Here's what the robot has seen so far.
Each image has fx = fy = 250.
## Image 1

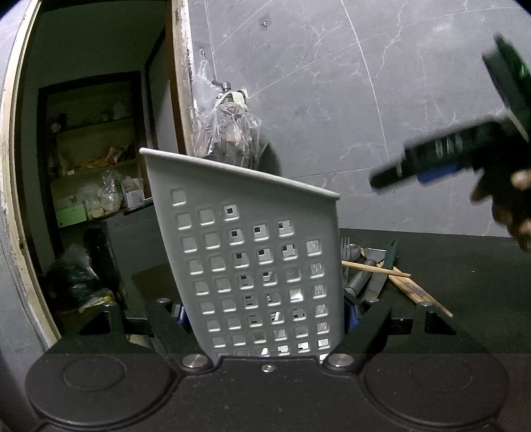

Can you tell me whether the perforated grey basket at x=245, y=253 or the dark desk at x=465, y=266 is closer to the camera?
the perforated grey basket
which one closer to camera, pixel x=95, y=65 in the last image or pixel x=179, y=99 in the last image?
pixel x=179, y=99 in the last image
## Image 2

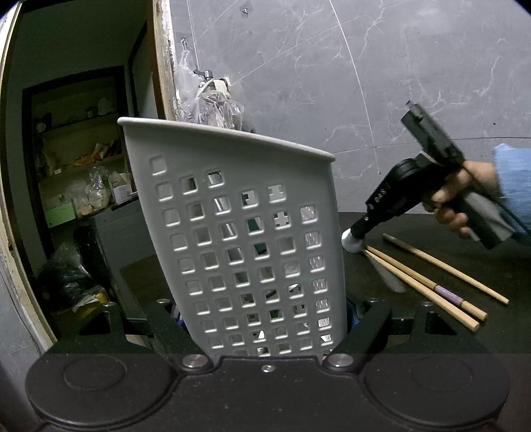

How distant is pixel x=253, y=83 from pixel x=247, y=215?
71.9cm
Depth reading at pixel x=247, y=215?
9.8cm
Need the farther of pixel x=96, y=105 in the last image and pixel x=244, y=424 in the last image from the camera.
pixel x=96, y=105 in the last image
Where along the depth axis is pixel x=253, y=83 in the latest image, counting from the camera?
66.6cm
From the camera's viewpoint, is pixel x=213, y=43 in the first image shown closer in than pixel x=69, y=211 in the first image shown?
yes
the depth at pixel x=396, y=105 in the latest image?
40.6cm
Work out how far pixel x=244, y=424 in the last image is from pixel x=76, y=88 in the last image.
244.3cm
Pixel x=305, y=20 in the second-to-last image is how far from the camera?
49.8cm
